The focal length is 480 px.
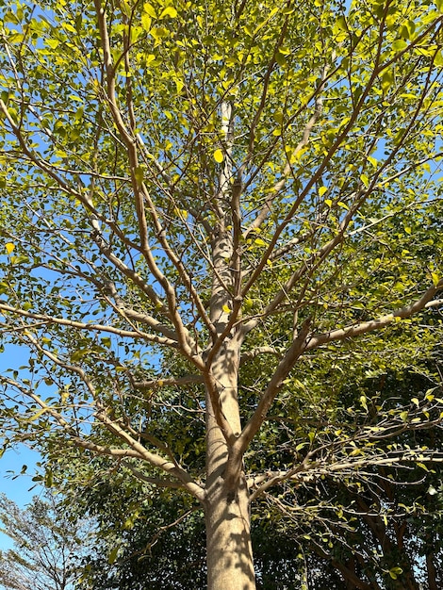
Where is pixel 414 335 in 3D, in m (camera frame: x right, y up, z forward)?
(2.07, -0.44, 5.20)

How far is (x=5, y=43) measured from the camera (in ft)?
8.23

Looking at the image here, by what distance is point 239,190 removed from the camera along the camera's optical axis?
11.0 feet

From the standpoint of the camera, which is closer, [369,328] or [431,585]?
[369,328]

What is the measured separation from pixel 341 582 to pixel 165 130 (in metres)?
9.24

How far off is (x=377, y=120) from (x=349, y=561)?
29.1 feet

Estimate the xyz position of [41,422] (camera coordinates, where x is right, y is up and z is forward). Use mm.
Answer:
(-1444, -1022, 3871)

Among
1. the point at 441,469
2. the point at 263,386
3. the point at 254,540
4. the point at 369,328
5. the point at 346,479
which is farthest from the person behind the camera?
the point at 254,540

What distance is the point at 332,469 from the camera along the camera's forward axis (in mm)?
4027

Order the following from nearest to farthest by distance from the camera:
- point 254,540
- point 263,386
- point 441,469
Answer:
point 263,386 < point 441,469 < point 254,540

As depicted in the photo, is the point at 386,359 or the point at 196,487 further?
the point at 386,359

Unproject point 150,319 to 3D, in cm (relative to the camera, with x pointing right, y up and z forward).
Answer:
(-61, -21, 416)

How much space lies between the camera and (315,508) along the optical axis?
4.38 metres

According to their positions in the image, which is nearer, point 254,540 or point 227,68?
point 227,68

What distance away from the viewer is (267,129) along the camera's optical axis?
477 centimetres

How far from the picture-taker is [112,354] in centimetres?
402

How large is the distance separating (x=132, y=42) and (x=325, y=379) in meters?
5.08

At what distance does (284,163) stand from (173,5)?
2.56 m

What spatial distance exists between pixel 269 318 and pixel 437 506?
4.27 meters

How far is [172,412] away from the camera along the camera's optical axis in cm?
921

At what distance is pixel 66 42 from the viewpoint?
130 inches

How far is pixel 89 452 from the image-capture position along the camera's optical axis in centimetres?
544

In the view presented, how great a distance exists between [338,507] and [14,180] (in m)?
4.44
